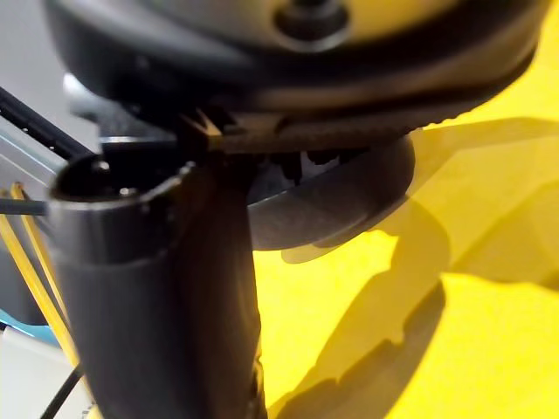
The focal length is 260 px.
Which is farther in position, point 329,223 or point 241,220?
point 329,223

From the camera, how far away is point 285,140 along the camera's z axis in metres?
0.06

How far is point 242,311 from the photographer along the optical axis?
0.212 ft

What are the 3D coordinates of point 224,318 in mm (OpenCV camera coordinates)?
(-13, 22, 56)

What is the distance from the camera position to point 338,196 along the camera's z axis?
0.10m

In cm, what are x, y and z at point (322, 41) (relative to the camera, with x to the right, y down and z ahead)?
(0.6, -2.9, 4.3)

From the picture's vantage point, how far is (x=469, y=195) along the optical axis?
0.11m

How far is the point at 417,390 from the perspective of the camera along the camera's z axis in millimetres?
108

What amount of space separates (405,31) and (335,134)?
2.5cm

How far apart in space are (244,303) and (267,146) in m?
0.04

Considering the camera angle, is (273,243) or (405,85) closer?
(405,85)

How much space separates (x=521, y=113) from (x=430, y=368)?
0.368 ft

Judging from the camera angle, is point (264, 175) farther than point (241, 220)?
Yes

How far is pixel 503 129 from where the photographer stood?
111mm

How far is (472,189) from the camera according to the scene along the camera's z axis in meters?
0.11

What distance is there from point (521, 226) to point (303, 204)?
8.3 cm

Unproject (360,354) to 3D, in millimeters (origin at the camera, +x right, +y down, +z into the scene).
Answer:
(35, 65, 125)

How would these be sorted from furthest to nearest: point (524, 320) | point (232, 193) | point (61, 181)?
point (524, 320) → point (232, 193) → point (61, 181)

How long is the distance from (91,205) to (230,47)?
0.105 ft

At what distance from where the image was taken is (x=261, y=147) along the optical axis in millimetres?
67

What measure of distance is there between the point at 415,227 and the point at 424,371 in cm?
6.0

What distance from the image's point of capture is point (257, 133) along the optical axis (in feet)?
0.20

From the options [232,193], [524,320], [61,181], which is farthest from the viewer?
[524,320]
